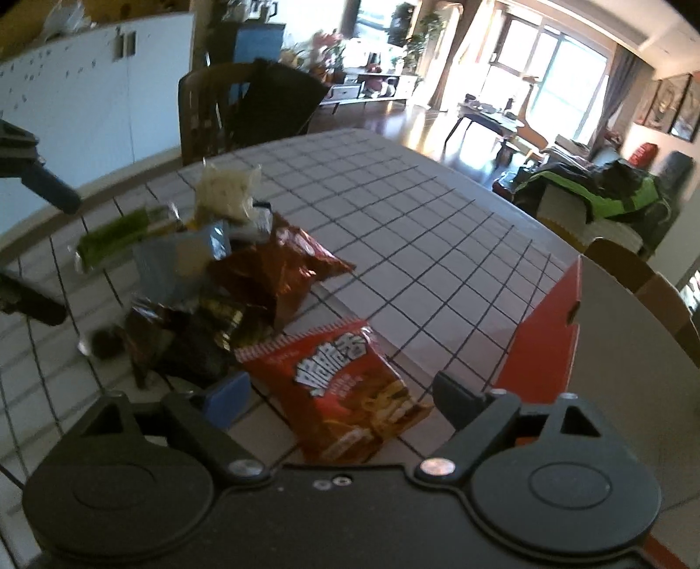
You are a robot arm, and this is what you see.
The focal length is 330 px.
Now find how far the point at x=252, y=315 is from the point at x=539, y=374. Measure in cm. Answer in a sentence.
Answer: It's about 19.0cm.
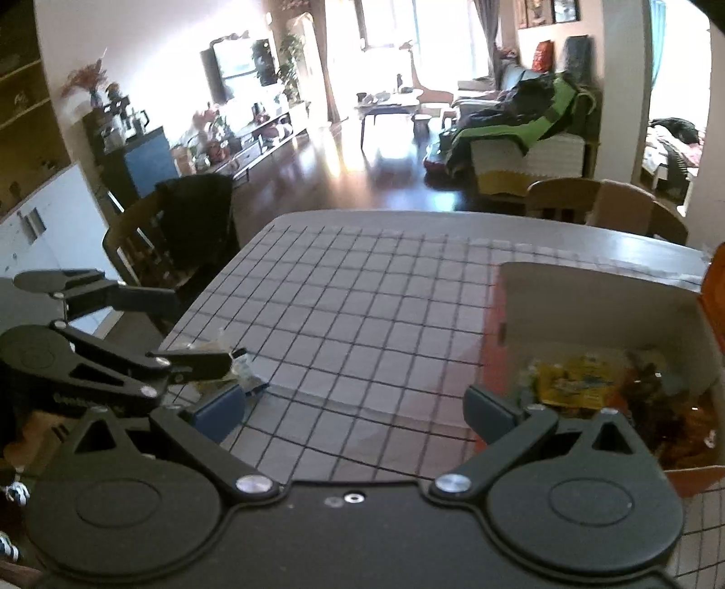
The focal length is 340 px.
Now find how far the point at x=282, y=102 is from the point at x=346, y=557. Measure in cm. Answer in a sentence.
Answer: It's about 463.8cm.
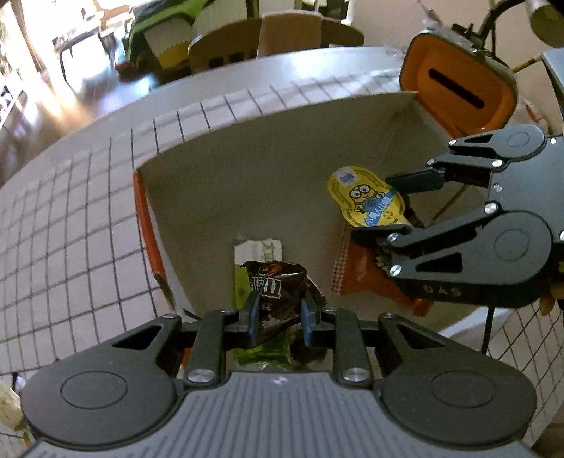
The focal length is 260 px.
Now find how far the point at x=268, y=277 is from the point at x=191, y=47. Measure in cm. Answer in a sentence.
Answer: It's about 57.4cm.
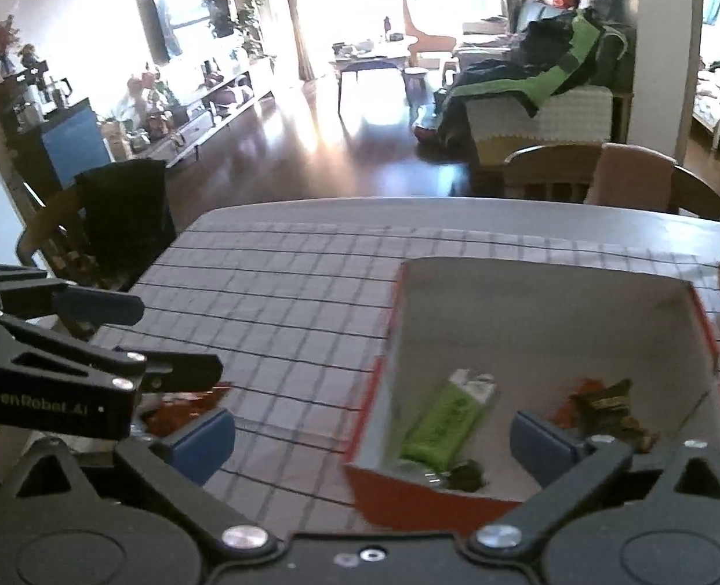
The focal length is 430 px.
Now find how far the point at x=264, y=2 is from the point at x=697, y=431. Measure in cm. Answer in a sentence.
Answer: It's about 486.8cm.
